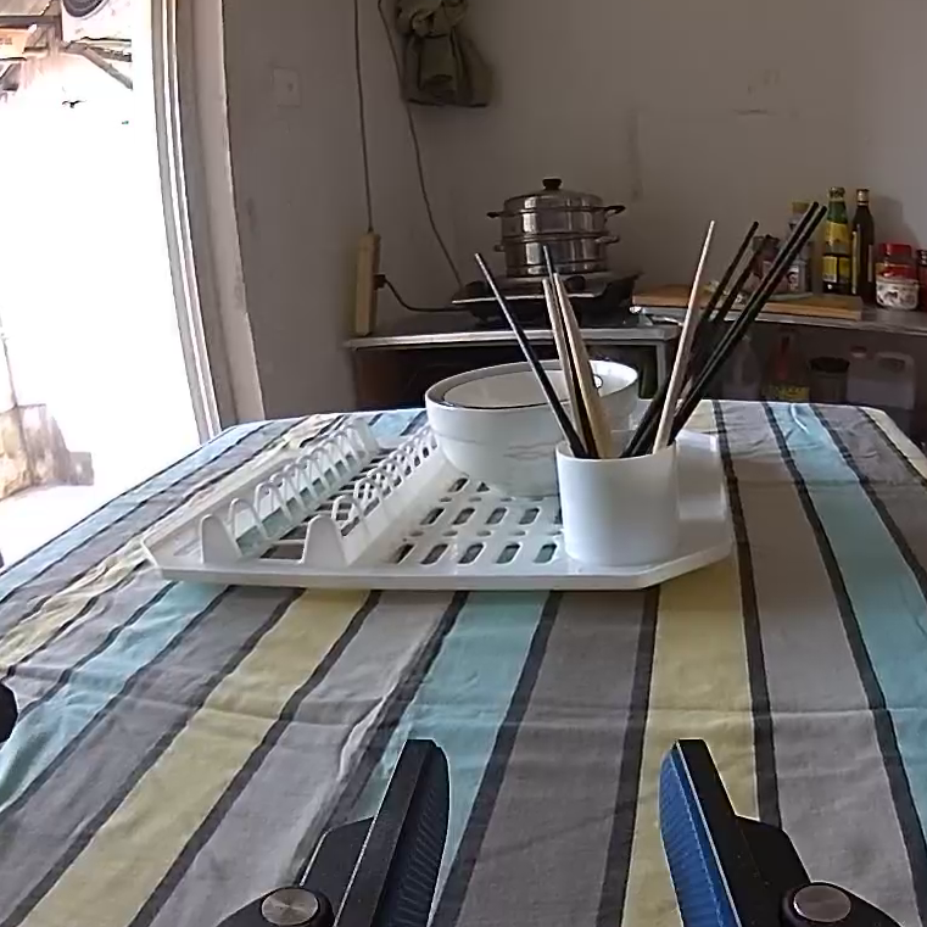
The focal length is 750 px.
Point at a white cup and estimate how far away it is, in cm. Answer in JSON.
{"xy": [616, 508], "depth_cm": 38.9}
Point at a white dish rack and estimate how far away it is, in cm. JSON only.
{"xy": [251, 535], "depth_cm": 46.6}
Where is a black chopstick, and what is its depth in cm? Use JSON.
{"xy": [569, 430], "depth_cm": 42.1}
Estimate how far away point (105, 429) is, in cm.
273.2
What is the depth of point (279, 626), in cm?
39.0
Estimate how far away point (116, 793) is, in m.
0.266
